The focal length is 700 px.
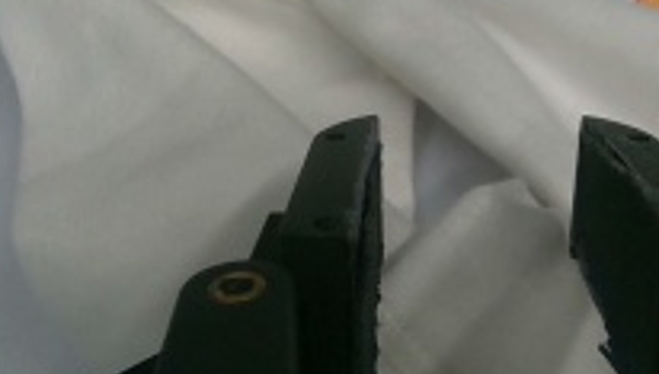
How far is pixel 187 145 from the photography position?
0.130m

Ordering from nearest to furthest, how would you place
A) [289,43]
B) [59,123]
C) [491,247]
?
[491,247] < [59,123] < [289,43]

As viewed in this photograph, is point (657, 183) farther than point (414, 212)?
No

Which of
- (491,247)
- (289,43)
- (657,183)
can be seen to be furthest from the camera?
(289,43)

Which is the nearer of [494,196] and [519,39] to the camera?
[494,196]

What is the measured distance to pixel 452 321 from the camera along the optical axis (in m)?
0.110

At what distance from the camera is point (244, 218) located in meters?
0.119

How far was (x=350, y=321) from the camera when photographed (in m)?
0.077

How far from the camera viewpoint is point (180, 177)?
12.6cm

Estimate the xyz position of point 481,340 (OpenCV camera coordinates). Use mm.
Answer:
(24, 24, 108)

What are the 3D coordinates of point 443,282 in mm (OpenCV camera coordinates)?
(19, 15, 113)

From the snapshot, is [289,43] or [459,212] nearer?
[459,212]

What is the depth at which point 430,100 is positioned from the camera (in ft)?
0.465

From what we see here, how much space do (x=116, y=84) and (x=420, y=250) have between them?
68 millimetres

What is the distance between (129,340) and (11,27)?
3.04 inches

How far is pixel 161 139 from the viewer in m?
0.132

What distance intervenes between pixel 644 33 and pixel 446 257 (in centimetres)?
8.1

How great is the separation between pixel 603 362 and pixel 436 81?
62mm

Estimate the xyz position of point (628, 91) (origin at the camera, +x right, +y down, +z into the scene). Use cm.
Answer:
(6.9, -2.2, 15.1)

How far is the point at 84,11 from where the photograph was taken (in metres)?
0.149

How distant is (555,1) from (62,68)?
10.8cm

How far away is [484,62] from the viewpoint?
0.139m

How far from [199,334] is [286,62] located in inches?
4.21
